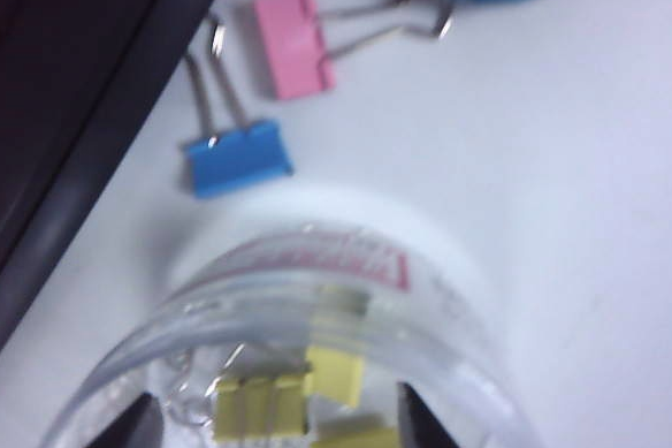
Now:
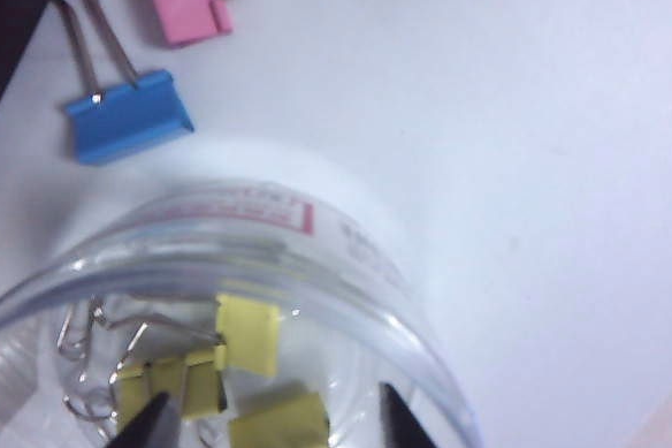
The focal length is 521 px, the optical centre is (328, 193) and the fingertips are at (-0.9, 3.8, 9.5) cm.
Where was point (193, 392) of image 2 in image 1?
[281, 413]
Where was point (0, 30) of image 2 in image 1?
[141, 84]
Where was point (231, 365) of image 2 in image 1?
[317, 393]
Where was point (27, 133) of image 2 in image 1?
[152, 167]
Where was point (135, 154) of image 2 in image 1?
[242, 192]
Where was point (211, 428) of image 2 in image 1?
out of view
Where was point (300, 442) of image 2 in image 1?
out of view
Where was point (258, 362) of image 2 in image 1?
[342, 392]
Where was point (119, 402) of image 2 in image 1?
[214, 412]
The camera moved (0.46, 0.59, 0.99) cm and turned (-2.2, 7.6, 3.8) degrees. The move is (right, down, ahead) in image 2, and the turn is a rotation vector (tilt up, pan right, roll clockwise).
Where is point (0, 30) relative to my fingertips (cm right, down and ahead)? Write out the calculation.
Match in image 1: (141, 84)
Lens distortion: small
Without the rotation = (141, 84) rotated by (2.2, -7.6, -3.8) degrees = (48, 72)
Parallax in x = 48 - 0 = 48 px
Pixels from centre = 48 - 328 = -280 px
Depth = (focal length * move right - pixels from centre * move ahead) / parallax = (521 * 0.46 - (-280) * 0.99) / 48 = (239.66 - (-277.2)) / 48 = 516.86 / 48 = 10.8 cm
Right of the camera = (x - centre x) * depth / focal length = (0 - 328) * 10.8 / 521 = -6.8 cm
Down from the camera = (y - centre y) * depth / focal length = (30 - 193) * 10.8 / 521 = -3.4 cm
Offset = (right, down, depth) - fingertips = (-6.8, -3.4, 10.8) - (-0.9, 3.8, 9.5) = (-5.9, -7.2, 1.3) cm
Between the fingers? no
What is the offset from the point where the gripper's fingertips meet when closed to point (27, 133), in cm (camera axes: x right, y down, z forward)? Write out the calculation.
Match in image 1: (152, 167)
Lens distortion: small
Without the rotation = (152, 167) rotated by (2.2, -7.6, -3.8) degrees = (68, 160)
Parallax in x = 68 - 27 = 41 px
Pixels from centre = 68 - 328 = -260 px
Depth = (focal length * move right - pixels from centre * move ahead) / parallax = (521 * 0.46 - (-260) * 0.99) / 41 = (239.66 - (-257.4)) / 41 = 497.06 / 41 = 12.1 cm
Right of the camera = (x - centre x) * depth / focal length = (27 - 328) * 12.1 / 521 = -7.0 cm
Down from the camera = (y - centre y) * depth / focal length = (133 - 193) * 12.1 / 521 = -1.4 cm
Offset = (right, down, depth) - fingertips = (-7.0, -1.4, 12.1) - (-0.9, 3.8, 9.5) = (-6.1, -5.2, 2.6) cm
Between the fingers? no
